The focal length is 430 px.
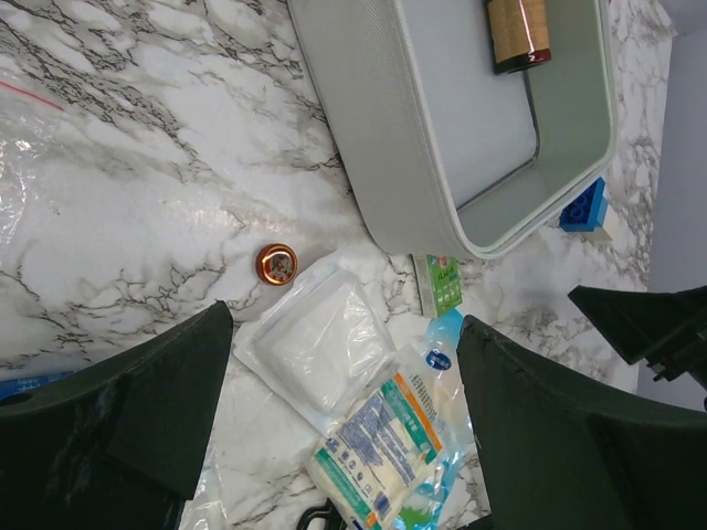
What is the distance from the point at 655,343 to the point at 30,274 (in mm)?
413

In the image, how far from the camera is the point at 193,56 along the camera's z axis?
0.761 feet

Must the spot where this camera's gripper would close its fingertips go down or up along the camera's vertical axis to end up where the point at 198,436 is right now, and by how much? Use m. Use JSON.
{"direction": "down", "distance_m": 0.029}

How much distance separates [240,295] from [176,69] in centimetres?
12.8

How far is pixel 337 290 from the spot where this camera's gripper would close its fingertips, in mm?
129

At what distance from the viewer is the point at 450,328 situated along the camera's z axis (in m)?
0.373

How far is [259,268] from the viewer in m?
0.260

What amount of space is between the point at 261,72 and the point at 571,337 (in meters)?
0.473

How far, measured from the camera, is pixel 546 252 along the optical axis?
19.02 inches

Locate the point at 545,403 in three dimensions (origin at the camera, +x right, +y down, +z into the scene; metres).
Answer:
(0.034, 0.024, 0.078)

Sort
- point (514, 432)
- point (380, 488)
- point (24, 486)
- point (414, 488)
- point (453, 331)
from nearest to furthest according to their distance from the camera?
point (24, 486) → point (514, 432) → point (380, 488) → point (414, 488) → point (453, 331)

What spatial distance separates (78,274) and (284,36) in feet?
0.593

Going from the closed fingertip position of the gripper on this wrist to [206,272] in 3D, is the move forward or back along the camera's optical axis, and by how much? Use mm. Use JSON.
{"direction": "forward", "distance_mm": 94}

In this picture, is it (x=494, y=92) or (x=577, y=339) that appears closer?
(x=494, y=92)

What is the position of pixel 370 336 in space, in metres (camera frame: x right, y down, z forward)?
(0.010, 0.045, 0.298)

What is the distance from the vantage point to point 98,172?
0.207 m

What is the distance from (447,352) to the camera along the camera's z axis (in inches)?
14.59

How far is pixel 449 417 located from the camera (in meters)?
0.361

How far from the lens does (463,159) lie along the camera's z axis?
0.370 m

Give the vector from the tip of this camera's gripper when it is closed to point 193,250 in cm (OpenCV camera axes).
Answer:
(-8.4, -3.0, 9.0)

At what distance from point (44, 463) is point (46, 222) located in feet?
0.559

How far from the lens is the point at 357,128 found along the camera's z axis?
0.264 meters

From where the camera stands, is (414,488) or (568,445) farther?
(414,488)

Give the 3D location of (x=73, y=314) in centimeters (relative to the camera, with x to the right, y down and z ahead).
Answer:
(-13.5, 2.1, 20.4)

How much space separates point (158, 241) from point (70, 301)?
1.96 inches

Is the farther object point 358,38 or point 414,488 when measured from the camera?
point 414,488

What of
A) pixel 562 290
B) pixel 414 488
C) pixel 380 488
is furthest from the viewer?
pixel 562 290
